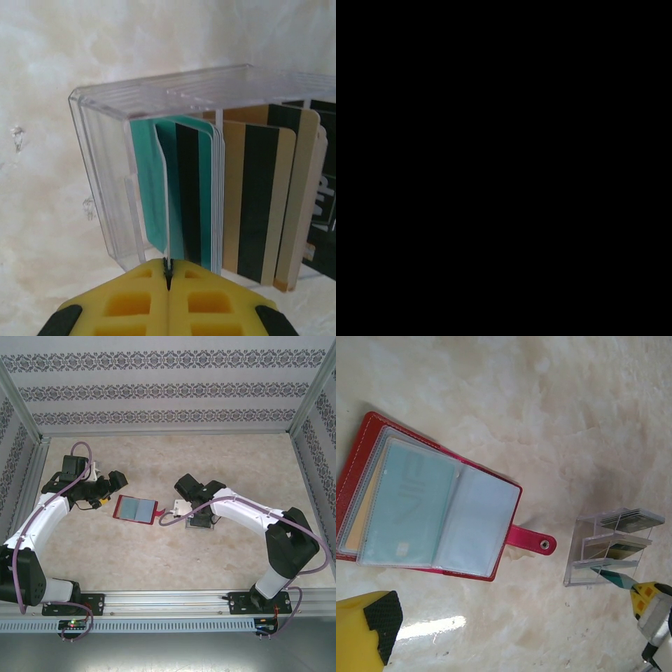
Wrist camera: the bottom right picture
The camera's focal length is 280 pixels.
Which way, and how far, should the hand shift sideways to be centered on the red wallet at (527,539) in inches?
Left by 0.3in
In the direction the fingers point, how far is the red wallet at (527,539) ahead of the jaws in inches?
Approx. 7.3in
